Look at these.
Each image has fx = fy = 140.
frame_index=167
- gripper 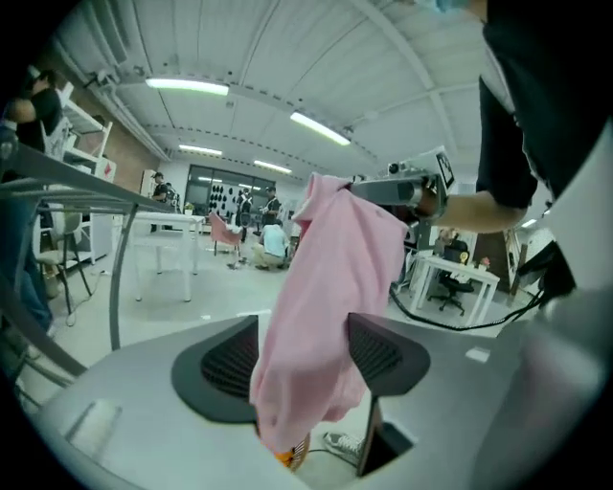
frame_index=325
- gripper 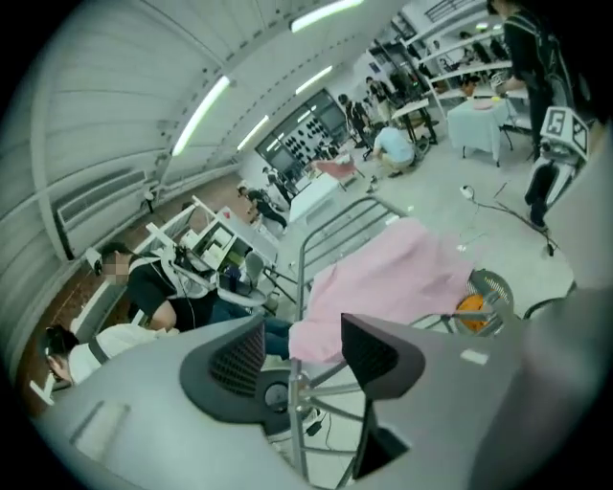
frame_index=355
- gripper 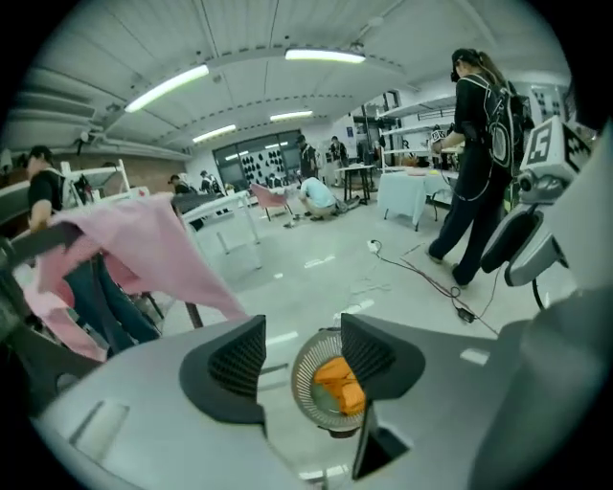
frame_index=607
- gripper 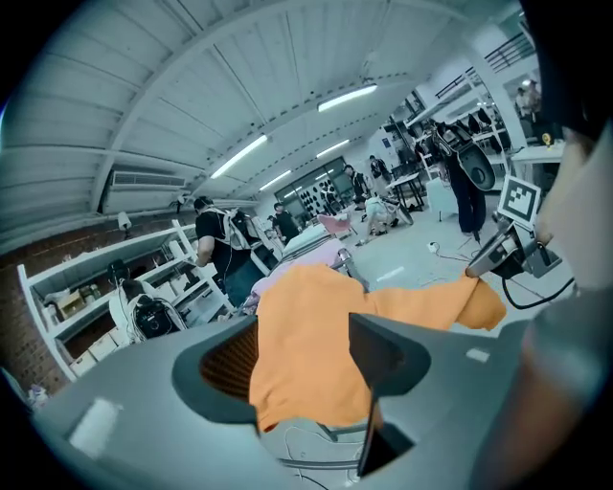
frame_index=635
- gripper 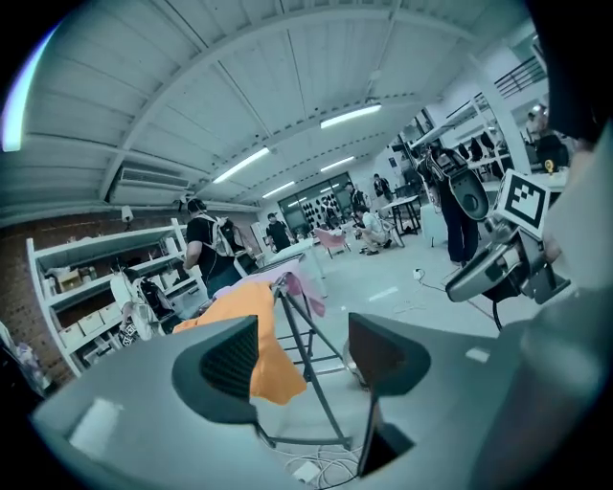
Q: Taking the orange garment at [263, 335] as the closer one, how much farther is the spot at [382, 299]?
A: 1.1 m
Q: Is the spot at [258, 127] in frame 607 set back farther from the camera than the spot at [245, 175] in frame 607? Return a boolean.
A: false
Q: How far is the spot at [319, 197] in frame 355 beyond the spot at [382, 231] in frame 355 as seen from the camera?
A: 0.5 m
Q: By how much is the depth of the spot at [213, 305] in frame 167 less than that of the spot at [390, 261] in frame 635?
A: 0.9 m
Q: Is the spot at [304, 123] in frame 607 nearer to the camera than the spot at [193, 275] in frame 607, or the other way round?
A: the spot at [193, 275] in frame 607
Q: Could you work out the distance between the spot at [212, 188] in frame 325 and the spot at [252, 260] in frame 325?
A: 3.2 m
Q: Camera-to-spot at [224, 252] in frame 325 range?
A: 2.0 m
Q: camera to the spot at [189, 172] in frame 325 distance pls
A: 2.9 m
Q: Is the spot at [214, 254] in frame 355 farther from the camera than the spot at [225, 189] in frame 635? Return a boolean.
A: false
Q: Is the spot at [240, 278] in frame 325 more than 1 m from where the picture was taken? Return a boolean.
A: true
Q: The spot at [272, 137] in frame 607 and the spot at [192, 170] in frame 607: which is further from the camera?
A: the spot at [272, 137] in frame 607
